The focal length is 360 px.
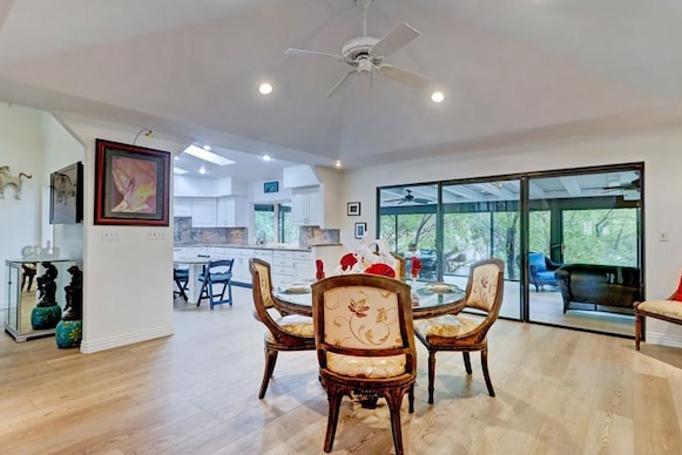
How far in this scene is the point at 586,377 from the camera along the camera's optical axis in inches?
116

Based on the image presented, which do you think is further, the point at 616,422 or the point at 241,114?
the point at 241,114

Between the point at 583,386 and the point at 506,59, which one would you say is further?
the point at 506,59

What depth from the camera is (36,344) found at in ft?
12.7

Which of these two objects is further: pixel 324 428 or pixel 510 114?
pixel 510 114

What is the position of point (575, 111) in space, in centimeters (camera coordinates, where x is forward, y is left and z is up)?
(354, -230, 113)

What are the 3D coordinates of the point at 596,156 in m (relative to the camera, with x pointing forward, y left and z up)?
(4.25, -3.03, 0.84)

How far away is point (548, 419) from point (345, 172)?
5165mm

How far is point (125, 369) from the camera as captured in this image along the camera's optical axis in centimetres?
313

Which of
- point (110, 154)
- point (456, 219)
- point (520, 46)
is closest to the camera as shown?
point (520, 46)

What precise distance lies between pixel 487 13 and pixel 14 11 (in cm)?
309

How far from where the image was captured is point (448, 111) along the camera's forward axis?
405cm

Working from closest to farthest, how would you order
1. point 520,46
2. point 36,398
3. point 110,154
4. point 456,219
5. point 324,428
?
point 324,428 < point 36,398 < point 520,46 < point 110,154 < point 456,219

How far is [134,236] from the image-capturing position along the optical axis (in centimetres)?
396

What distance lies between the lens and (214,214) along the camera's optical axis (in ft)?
28.8

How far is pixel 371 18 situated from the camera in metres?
3.13

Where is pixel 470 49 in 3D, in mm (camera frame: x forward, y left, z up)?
(3254, -1157, 1589)

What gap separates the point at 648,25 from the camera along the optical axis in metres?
2.45

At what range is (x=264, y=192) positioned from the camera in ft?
27.4

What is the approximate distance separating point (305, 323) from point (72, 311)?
295 cm

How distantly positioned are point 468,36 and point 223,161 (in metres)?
5.44

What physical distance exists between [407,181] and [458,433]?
4282 millimetres

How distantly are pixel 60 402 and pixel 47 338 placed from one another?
2.00m
